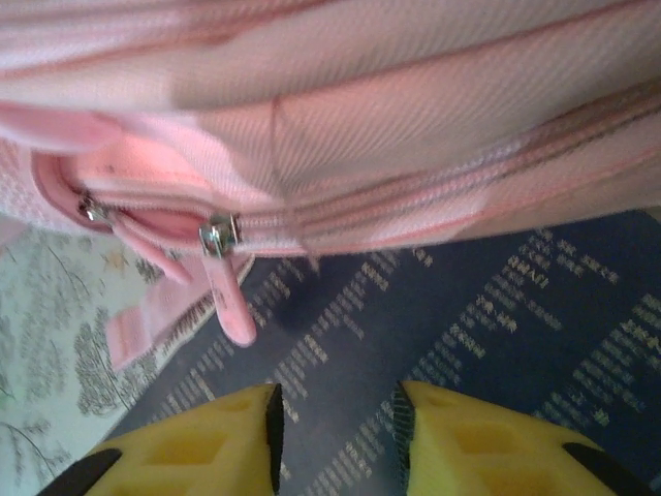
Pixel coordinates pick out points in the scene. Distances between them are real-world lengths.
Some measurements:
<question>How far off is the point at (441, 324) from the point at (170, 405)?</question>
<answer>about 0.104 m</answer>
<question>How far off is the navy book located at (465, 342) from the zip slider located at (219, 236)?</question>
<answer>about 0.071 m</answer>
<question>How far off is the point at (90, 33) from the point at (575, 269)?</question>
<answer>about 0.119 m</answer>
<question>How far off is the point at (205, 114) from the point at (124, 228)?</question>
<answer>about 0.067 m</answer>
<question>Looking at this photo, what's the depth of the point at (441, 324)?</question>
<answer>about 0.111 m</answer>
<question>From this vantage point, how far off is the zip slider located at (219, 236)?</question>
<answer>about 0.105 m</answer>
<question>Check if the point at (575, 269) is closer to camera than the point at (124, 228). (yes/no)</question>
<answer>yes</answer>
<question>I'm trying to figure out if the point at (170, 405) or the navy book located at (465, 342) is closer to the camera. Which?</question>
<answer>the navy book located at (465, 342)</answer>
